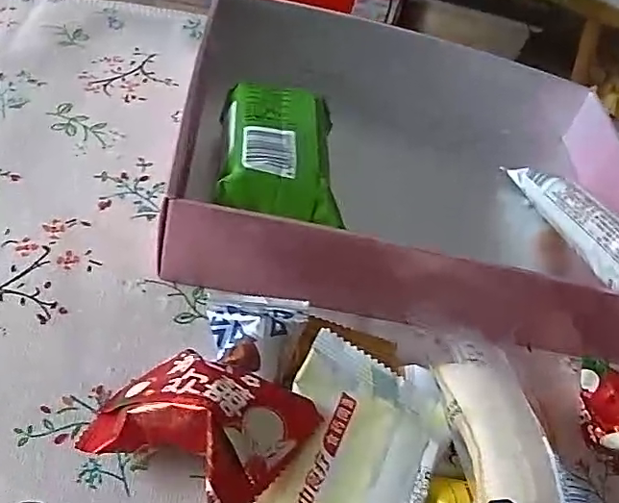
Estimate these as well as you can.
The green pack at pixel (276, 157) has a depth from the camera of 289 mm.
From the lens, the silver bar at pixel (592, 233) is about 325 mm away.
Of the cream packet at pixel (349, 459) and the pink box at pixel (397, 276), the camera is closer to the cream packet.
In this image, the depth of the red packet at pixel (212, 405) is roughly 204 mm.
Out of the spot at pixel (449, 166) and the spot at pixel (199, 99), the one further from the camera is the spot at pixel (449, 166).
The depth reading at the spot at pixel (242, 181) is 281 mm.
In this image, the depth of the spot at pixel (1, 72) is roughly 365 mm.
